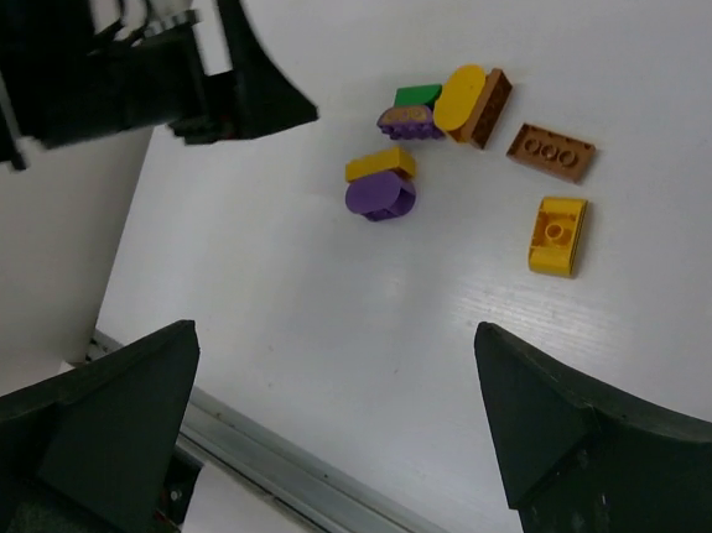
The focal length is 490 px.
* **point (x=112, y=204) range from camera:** 81.3 centimeters
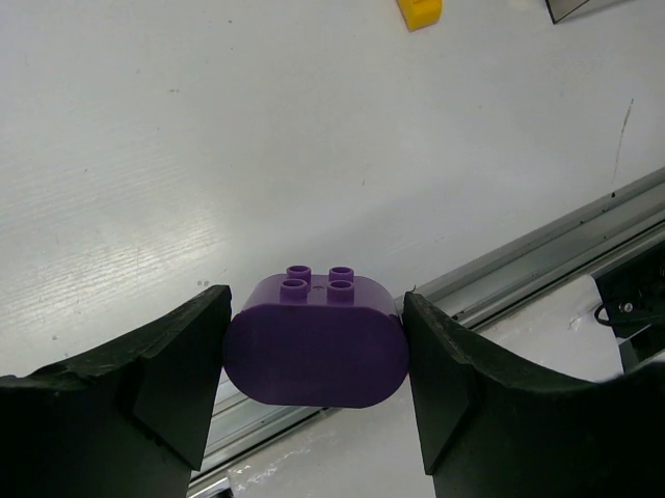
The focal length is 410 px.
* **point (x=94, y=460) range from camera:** 6.6 centimeters
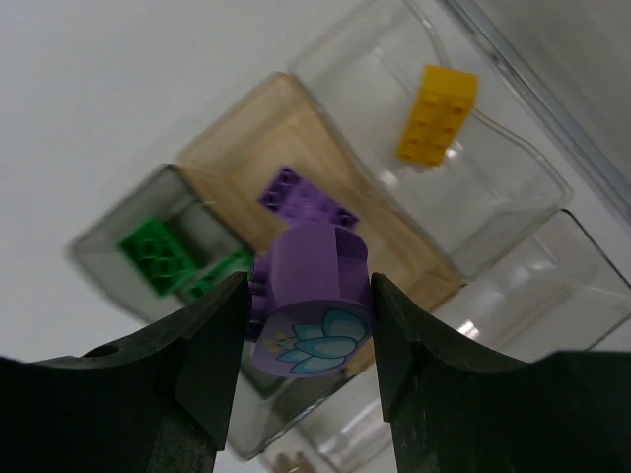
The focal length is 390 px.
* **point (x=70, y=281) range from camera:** 27.8 centimeters
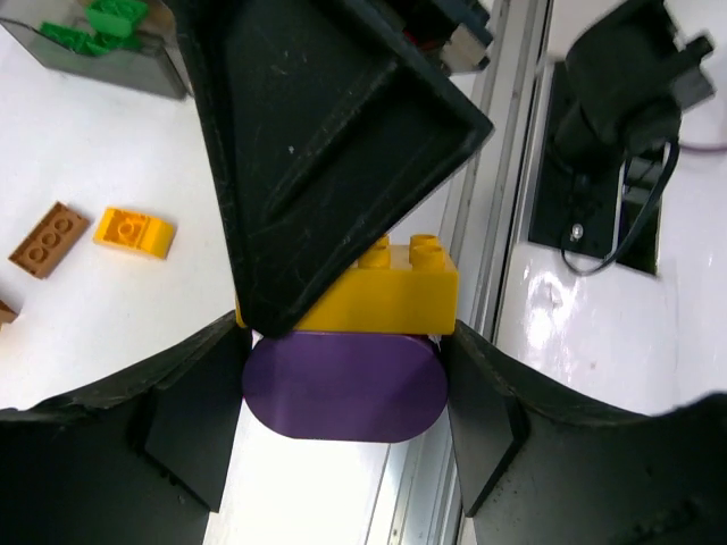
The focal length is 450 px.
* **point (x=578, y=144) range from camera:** 36.8 centimeters
